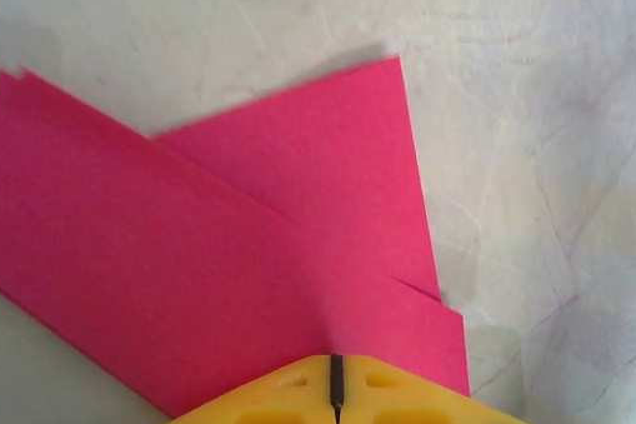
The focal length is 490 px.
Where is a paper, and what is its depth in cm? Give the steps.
Position in the image: (189, 289)
Opposite edges: (141, 394), (248, 198)
Apparent size = √((248 − 141)² + (394 − 198)²) = 223 px
Actual size ≈ 3.3 cm
Depth = focal length × actual size / apparent size = 490 × 3.3 / 223 = 7.3 cm
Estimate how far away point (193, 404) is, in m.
0.077
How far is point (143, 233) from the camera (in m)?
0.069
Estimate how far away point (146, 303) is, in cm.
7.0
